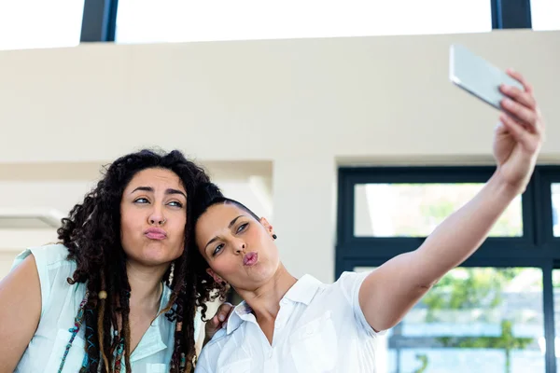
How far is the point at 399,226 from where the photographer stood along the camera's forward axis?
3.54 m

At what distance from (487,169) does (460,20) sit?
0.73m

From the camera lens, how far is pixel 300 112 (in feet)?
11.5

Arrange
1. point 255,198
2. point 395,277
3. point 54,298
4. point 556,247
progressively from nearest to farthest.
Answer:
1. point 395,277
2. point 54,298
3. point 556,247
4. point 255,198

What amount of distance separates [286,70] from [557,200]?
1.35m

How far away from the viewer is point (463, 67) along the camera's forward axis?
1.12 metres

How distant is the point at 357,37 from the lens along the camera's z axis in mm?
3555

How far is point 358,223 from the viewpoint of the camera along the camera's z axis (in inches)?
140

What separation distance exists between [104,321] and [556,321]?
2.19 m

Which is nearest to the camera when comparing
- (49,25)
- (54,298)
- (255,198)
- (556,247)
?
(54,298)

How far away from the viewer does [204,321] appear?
2.18 metres

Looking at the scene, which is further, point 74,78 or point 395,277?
point 74,78

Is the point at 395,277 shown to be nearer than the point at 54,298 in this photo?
Yes

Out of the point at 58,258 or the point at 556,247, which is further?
the point at 556,247

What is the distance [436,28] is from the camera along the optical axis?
3.62 meters

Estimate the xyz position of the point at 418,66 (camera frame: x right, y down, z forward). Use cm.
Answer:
(62, -54, 347)

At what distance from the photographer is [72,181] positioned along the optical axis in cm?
399

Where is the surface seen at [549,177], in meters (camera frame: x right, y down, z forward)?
(1.20, -0.04, 3.45)

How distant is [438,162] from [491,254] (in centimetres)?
47

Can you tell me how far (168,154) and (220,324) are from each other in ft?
1.74

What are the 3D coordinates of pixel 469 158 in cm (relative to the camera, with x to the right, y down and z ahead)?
(83, -12, 341)

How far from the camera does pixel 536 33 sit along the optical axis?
345 cm

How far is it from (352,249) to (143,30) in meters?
1.53
